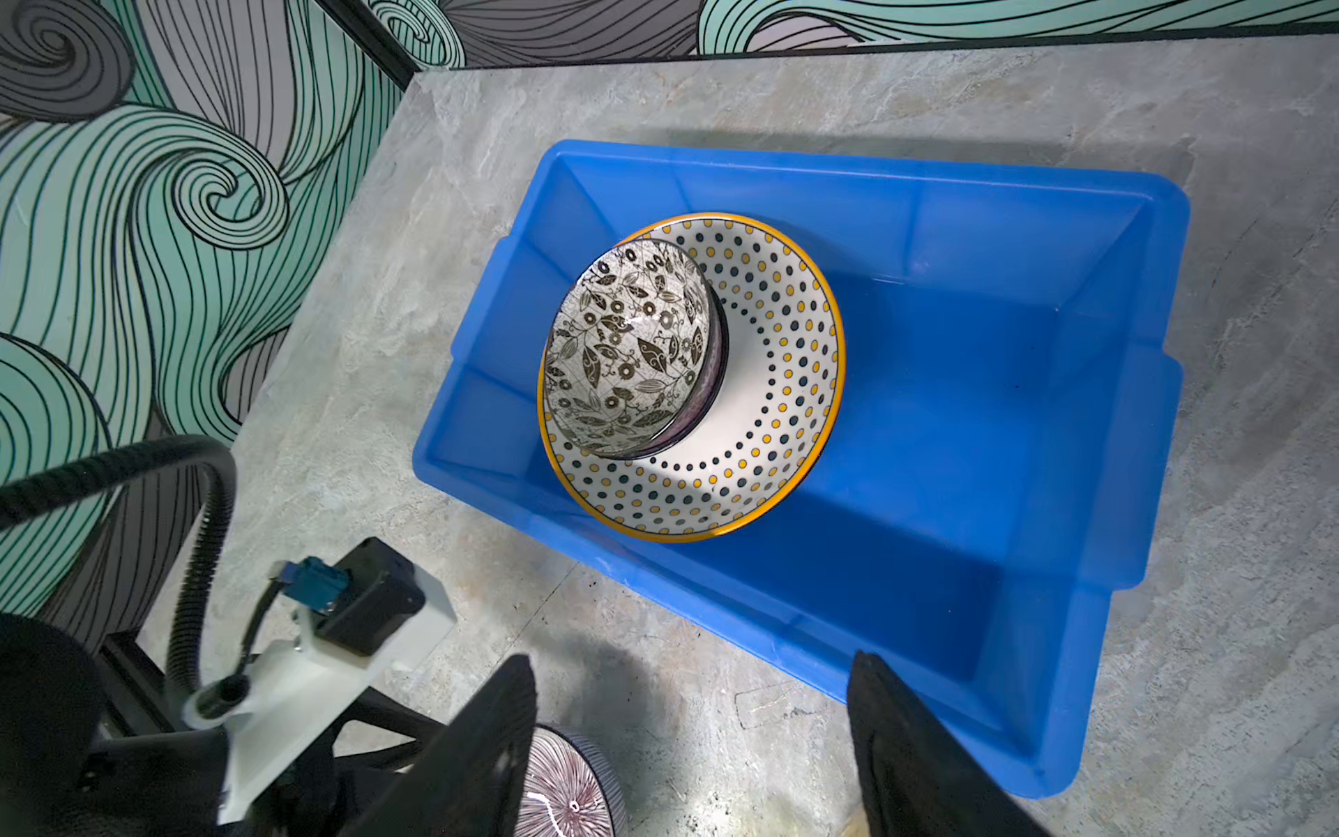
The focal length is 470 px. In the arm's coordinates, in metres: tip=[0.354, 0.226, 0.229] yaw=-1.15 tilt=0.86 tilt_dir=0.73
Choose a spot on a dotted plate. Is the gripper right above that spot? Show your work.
Dotted plate: pixel (681, 495)
Where the gripper would land: (786, 626)
Offset right in the picture ≈ -0.066 m
Offset up in the picture ≈ 0.069 m
Picture right, in the arm's axes = (cos(yaw), sin(yaw)) = (cos(-1.15), sin(-1.15)) = (0.408, -0.913)
Picture up, in the arm's axes = (-sin(yaw), cos(yaw)) = (0.913, 0.408)
Move = offset right · picture right + offset up · picture up = -0.066 · (0.408, -0.913) + 0.069 · (0.913, 0.408) = (0.036, 0.088) m
New position = tip + move = (0.354, 0.226) + (0.036, 0.088) = (0.390, 0.314) m
Length of the move = √(0.036² + 0.088²) = 0.095 m
Lined up (within 0.02 m)? 0.095 ≥ 0.02, so no
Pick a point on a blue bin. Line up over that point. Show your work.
Blue bin: pixel (950, 547)
Where the gripper would land: (786, 626)
Offset right in the picture ≈ 0.088 m
Offset up in the picture ≈ 0.036 m
Picture right, in the arm's axes = (cos(yaw), sin(yaw)) = (cos(-1.15), sin(-1.15)) = (0.408, -0.913)
Picture up, in the arm's axes = (-sin(yaw), cos(yaw)) = (0.913, 0.408)
Move = offset right · picture right + offset up · picture up = 0.088 · (0.408, -0.913) + 0.036 · (0.913, 0.408) = (0.069, -0.066) m
New position = tip + move = (0.354, 0.226) + (0.069, -0.066) = (0.423, 0.160) m
Length of the move = √(0.069² + (-0.066)²) = 0.095 m
Lined up before moving (within 0.02 m)? 0.095 ≥ 0.02, so no
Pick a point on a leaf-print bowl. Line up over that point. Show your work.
Leaf-print bowl: pixel (634, 353)
Where the gripper would land: (786, 626)
Offset right in the picture ≈ -0.089 m
Offset up in the picture ≈ 0.155 m
Picture right, in the arm's axes = (cos(yaw), sin(yaw)) = (cos(-1.15), sin(-1.15)) = (0.408, -0.913)
Picture up, in the arm's axes = (-sin(yaw), cos(yaw)) = (0.913, 0.408)
Move = offset right · picture right + offset up · picture up = -0.089 · (0.408, -0.913) + 0.155 · (0.913, 0.408) = (0.105, 0.144) m
New position = tip + move = (0.354, 0.226) + (0.105, 0.144) = (0.459, 0.370) m
Length of the move = √(0.105² + 0.144²) = 0.178 m
Lined up before moving (within 0.02 m)? 0.178 ≥ 0.02, so no
